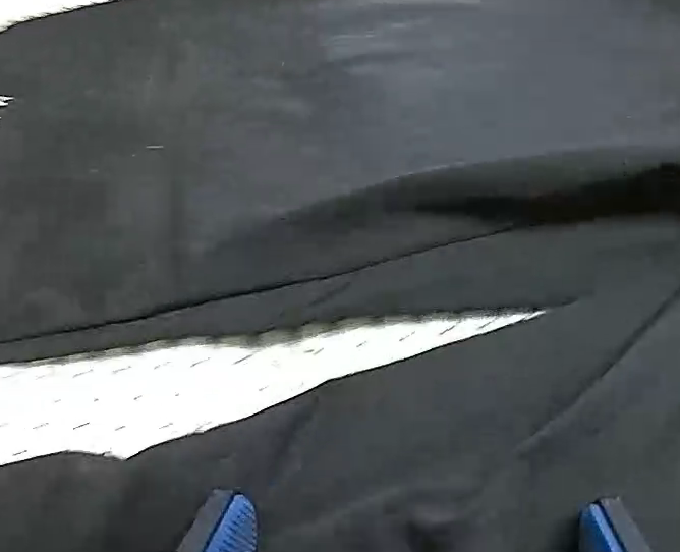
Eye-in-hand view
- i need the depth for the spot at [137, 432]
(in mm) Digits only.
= 139
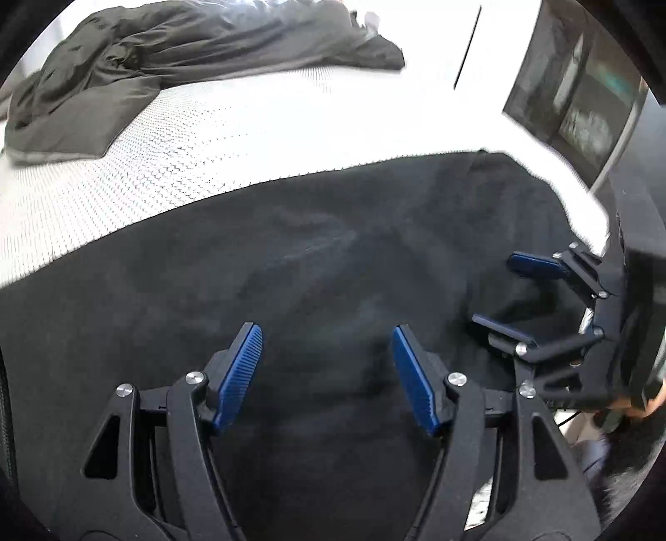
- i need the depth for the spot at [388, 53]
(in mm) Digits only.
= 889
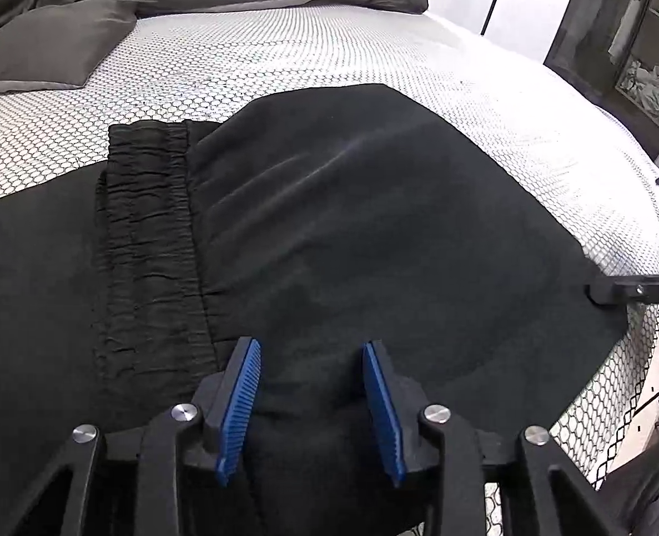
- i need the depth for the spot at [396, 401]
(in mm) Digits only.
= 87
